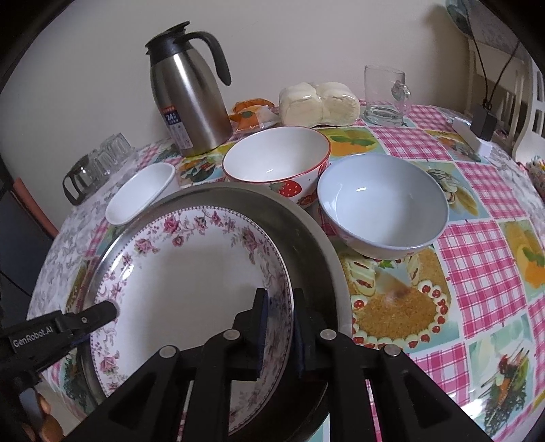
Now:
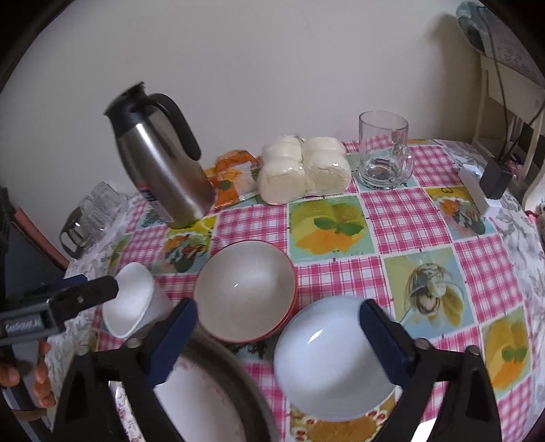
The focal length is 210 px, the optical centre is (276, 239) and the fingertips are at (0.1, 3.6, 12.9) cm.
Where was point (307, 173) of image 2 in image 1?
[323, 102]
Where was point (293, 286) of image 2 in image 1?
[327, 146]
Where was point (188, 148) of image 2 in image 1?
[221, 73]
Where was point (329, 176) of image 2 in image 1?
[342, 106]
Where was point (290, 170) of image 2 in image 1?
[309, 97]
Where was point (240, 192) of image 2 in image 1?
[260, 120]
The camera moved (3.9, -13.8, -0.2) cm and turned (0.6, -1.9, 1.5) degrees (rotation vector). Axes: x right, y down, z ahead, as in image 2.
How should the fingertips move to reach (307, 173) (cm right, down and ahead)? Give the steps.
In image 1: (323, 102)
Lens distortion: too large to triangulate
Depth ~ 29.6 cm
Right of the camera ~ 4.6 cm
Down from the camera ~ -9.7 cm
From the fingertips = (right, down, depth) - fingertips = (4.6, -9.7, 29.6) - (0.1, 3.6, 12.9) = (4.5, -13.3, 16.7) cm
Between the fingers? no
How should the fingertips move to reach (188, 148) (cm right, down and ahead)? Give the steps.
In image 1: (221, 73)
Lens distortion: too large to triangulate
Depth ~ 26.5 cm
Right of the camera ~ -12.8 cm
Down from the camera ~ -13.3 cm
From the fingertips = (right, down, depth) - fingertips = (-12.8, -13.3, 26.5) - (0.1, 3.6, 12.9) = (-12.9, -16.9, 13.6) cm
Between the fingers? no
